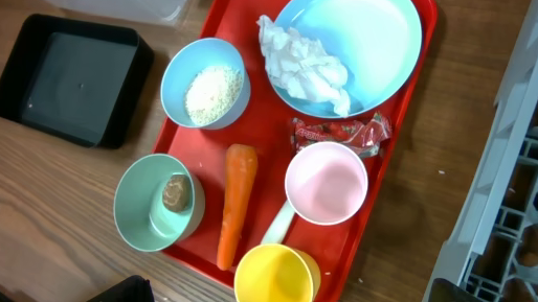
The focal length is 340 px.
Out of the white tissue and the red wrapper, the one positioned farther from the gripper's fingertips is the white tissue.
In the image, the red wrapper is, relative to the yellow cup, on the right.
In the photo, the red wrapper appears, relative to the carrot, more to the right.
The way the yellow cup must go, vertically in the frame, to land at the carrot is up.
